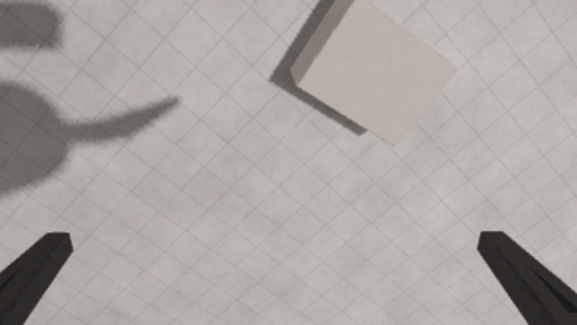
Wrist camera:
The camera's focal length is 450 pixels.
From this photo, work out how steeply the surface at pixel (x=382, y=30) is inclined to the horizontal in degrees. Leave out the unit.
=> 0
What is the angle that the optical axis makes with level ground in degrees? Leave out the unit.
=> 64
